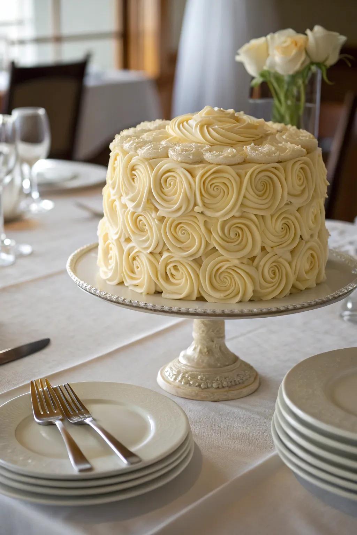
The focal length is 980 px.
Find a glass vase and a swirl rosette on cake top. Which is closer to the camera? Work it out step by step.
Glass vase: pixel (289, 103), depth ≈ 152.3 cm
Swirl rosette on cake top: pixel (215, 127), depth ≈ 106.7 cm
Comparison: 106.7 < 152.3
Closer to the camera: swirl rosette on cake top
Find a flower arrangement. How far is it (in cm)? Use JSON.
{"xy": [291, 66], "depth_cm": 146.7}
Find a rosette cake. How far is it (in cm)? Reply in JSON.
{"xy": [213, 208], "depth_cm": 102.5}
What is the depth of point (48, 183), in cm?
177.2
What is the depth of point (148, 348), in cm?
117.0
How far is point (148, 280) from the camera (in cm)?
104.7
